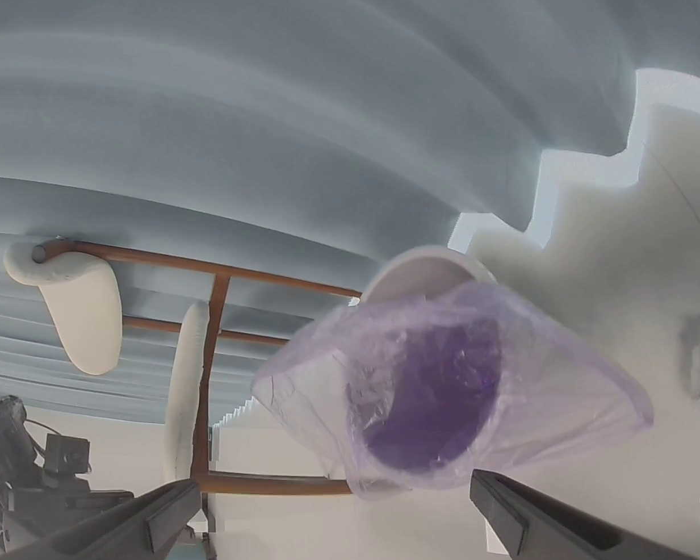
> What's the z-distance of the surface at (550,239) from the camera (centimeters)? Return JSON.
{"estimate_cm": 39.1}
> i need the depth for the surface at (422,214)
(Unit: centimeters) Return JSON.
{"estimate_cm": 51.0}
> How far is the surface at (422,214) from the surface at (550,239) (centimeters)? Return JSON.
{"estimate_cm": 21.1}
